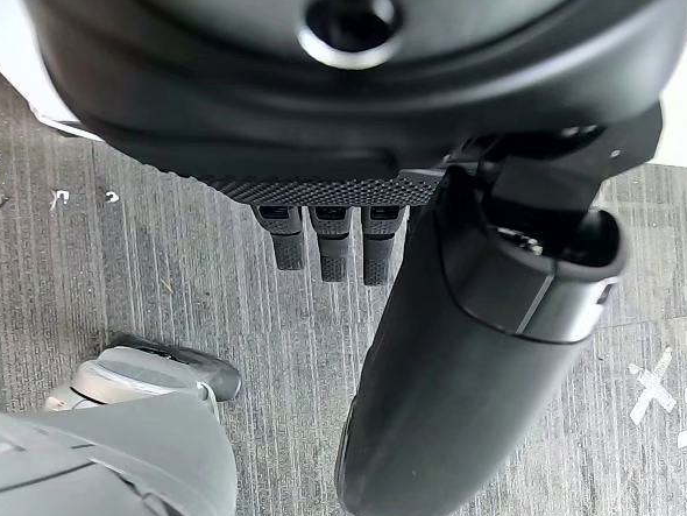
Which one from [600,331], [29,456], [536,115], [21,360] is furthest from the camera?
[600,331]

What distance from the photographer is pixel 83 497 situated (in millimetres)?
135

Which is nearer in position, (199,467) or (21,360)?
(199,467)

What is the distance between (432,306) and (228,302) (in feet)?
1.782

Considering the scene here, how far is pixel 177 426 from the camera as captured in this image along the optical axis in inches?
8.29

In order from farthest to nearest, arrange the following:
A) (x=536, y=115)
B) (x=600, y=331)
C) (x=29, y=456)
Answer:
1. (x=600, y=331)
2. (x=29, y=456)
3. (x=536, y=115)

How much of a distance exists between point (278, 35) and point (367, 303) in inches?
23.78

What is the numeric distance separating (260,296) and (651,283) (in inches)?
38.48

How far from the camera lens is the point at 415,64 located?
44 millimetres

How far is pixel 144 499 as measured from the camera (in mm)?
146

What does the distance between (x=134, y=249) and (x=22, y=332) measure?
7.04 inches

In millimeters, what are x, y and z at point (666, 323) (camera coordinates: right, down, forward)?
(865, 174, 891)

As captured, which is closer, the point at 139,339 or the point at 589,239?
the point at 589,239

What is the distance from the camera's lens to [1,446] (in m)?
0.148

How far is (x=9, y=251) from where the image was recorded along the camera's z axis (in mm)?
499

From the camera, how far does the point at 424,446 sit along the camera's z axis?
7.4 cm

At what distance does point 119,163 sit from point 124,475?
0.505 meters

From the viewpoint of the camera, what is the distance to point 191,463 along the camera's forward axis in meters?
0.179

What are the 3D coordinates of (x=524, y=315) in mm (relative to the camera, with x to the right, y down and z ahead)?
(30, 9, 56)

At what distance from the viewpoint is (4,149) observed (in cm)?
50.3

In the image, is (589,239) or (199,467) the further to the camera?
(199,467)

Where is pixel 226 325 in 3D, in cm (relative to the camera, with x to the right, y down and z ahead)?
(-18.3, 10.7, 56.2)

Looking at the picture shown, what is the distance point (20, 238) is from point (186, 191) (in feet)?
0.720
